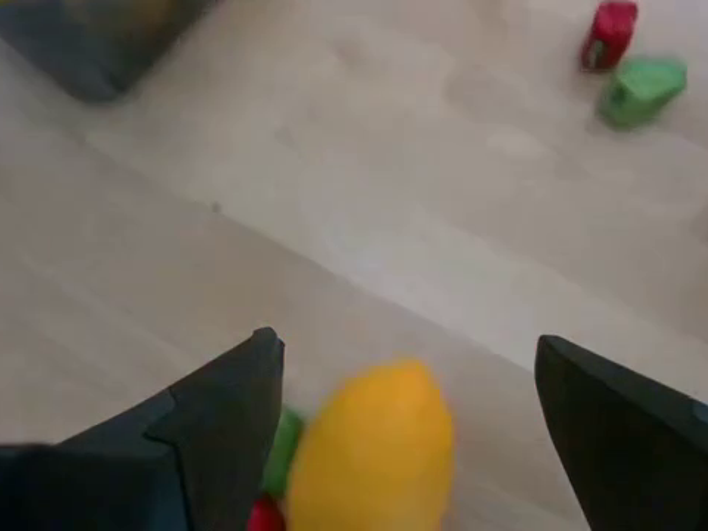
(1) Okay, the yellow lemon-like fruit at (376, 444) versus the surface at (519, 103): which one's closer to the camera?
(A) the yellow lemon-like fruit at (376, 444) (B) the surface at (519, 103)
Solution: A
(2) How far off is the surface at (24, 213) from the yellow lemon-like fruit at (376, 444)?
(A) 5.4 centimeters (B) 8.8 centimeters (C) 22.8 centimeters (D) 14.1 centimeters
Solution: C
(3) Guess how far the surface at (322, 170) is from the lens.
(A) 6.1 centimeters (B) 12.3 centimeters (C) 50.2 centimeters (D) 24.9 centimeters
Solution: D
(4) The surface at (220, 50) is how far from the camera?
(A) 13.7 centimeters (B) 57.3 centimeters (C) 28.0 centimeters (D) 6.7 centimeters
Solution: C
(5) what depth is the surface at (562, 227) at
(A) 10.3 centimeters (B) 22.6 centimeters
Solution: B
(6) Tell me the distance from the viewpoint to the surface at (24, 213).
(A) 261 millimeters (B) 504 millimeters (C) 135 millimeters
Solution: A
